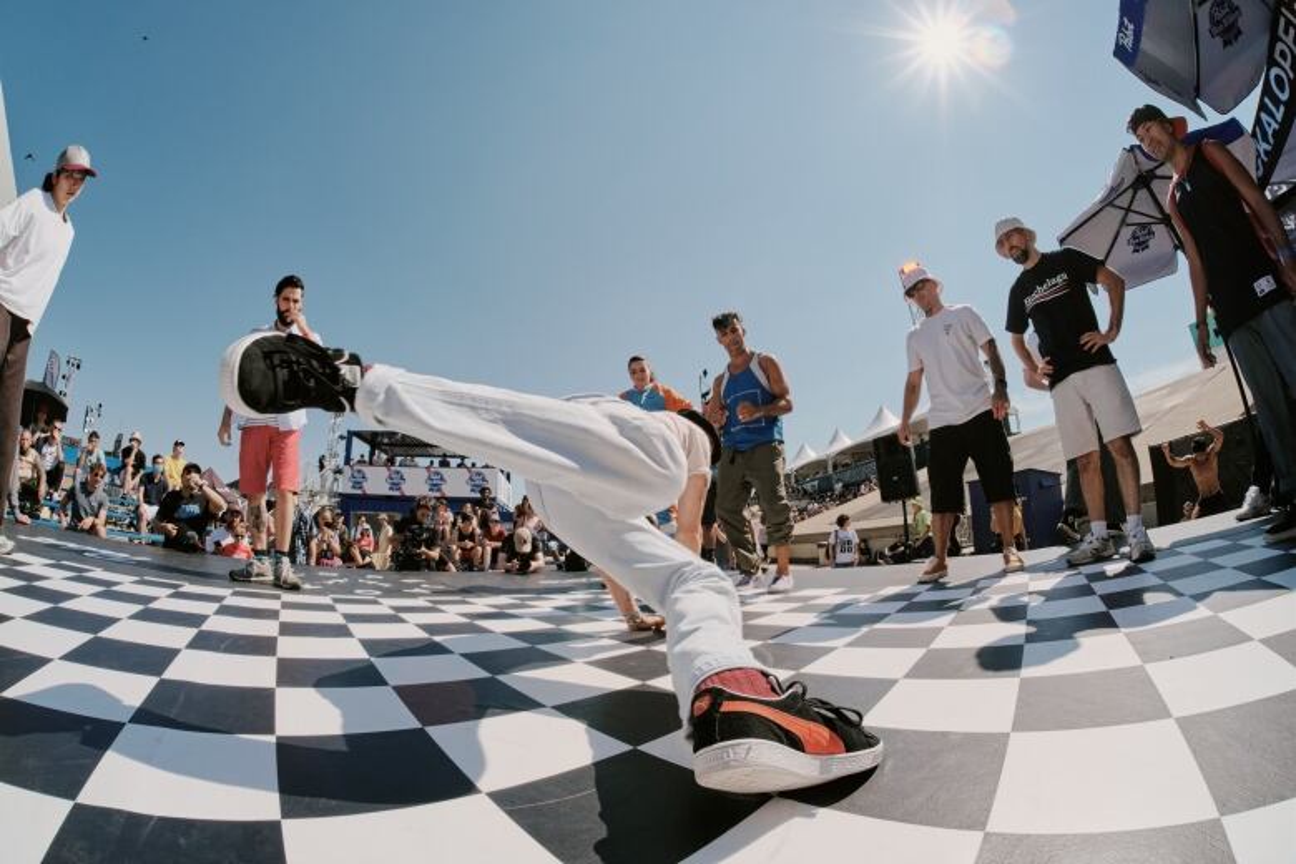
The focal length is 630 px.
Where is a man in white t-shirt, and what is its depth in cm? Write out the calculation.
Pixel: (957, 412)
Edges: (918, 263), (1007, 572)
Span in the image = √((1007 − 918)² + (572 − 263)²) = 322 px
Real span ≈ 146.4 cm
Depth = focal length × real span ÷ span in the image = 630 × 146.4 ÷ 322 = 286.4 cm
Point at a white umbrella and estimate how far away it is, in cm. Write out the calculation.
Pixel: (1142, 210)
Edges: (1094, 256), (1235, 120)
Span in the image = √((1235 − 1094)² + (256 − 120)²) = 196 px
Real span ≈ 124.1 cm
Depth = focal length × real span ÷ span in the image = 630 × 124.1 ÷ 196 = 398.9 cm
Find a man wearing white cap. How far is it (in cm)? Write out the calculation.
Pixel: (1079, 374)
Edges: (1016, 218), (1132, 560)
Span in the image = √((1132 − 1016)² + (560 − 218)²) = 361 px
Real span ≈ 147.0 cm
Depth = focal length × real span ÷ span in the image = 630 × 147.0 ÷ 361 = 256.5 cm
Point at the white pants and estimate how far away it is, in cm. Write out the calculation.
Pixel: (585, 495)
Edges: (376, 366), (758, 665)
Span in the image = √((758 − 376)² + (665 − 366)²) = 485 px
Real span ≈ 93.3 cm
Depth = focal length × real span ÷ span in the image = 630 × 93.3 ÷ 485 = 121.2 cm
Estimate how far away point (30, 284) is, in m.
2.349
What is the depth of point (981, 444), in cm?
277.6
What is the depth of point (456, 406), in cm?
115.9
